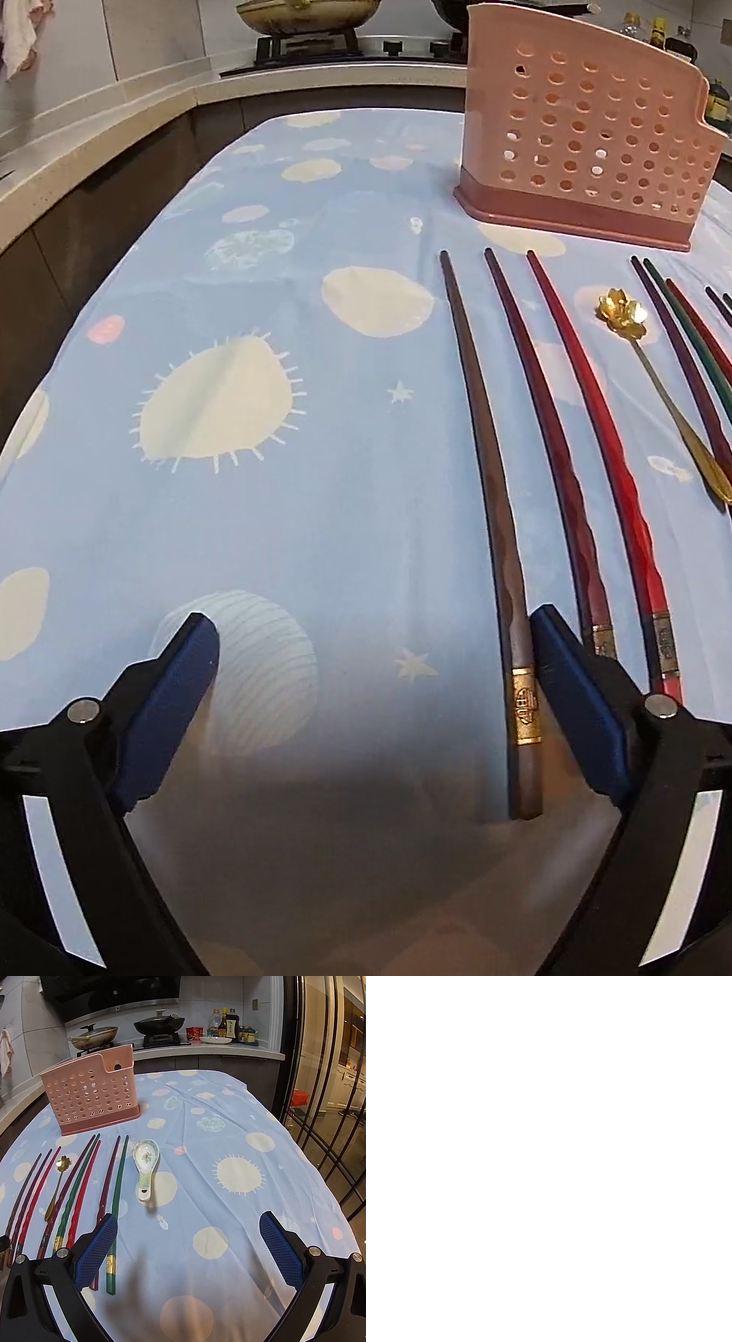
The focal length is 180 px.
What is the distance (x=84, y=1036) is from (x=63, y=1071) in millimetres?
843

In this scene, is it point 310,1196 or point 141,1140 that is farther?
point 141,1140

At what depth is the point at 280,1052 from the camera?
823 mm

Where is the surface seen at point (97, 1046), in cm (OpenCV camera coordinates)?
(-54.6, -71.7, 85.6)

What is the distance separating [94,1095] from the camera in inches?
11.17

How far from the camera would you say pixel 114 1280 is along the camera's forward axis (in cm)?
12.7

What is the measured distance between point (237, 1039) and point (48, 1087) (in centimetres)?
118.2

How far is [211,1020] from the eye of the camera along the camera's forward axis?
1.064 metres

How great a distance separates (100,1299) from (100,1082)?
31.8cm

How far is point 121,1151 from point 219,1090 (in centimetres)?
30.7

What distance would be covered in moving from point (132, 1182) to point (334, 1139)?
0.940m

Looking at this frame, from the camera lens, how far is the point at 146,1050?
75.2cm

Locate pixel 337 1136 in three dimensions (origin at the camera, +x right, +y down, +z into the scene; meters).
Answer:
(0.764, -0.123, 0.624)

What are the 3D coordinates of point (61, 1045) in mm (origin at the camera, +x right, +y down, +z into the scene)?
(-934, -873, 890)

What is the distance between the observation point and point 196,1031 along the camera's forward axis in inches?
40.08

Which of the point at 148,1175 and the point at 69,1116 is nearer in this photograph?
the point at 148,1175

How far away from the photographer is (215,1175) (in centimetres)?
22.1

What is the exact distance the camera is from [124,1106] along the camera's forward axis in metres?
0.321

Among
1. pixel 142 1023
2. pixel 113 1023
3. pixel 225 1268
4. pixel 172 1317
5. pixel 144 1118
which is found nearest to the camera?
pixel 172 1317

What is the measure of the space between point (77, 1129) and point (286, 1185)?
1.268 ft

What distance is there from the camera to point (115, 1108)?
0.316 m

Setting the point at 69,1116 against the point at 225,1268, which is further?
the point at 69,1116

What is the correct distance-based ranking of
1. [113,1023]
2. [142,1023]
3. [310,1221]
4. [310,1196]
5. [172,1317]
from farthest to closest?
[113,1023]
[142,1023]
[310,1196]
[310,1221]
[172,1317]
